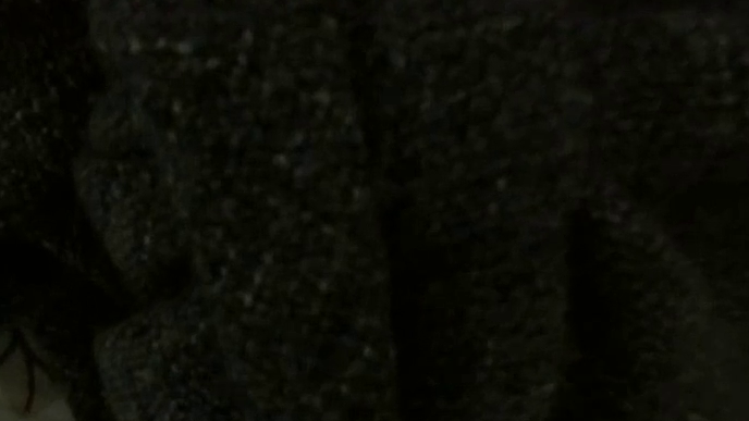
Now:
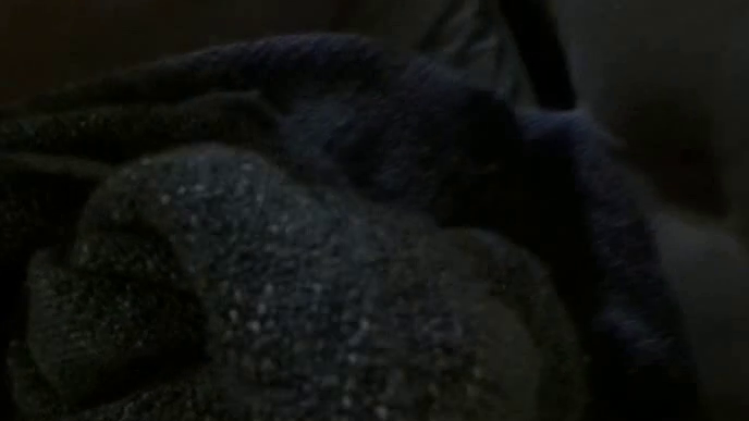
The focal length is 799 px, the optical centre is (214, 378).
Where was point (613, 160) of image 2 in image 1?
out of view
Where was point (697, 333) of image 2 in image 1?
out of view
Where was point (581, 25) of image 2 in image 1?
out of view
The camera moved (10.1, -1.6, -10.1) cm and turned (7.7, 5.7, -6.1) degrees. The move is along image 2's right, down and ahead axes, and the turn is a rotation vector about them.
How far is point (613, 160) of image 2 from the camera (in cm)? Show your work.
Same point in image 1: out of view, so can't triangulate
Estimated depth ≈ 42.1 cm
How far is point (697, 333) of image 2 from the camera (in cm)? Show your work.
Same point in image 1: out of view, so can't triangulate
Estimated depth ≈ 40.0 cm
